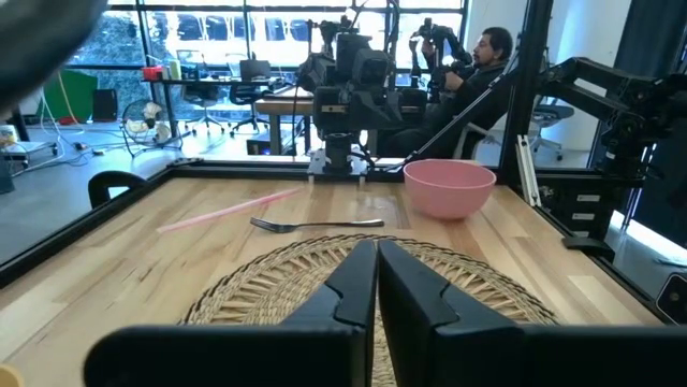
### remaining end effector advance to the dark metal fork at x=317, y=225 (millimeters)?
410

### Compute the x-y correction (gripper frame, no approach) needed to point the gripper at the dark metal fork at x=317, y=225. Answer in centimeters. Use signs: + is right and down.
(-5.7, 17.5)

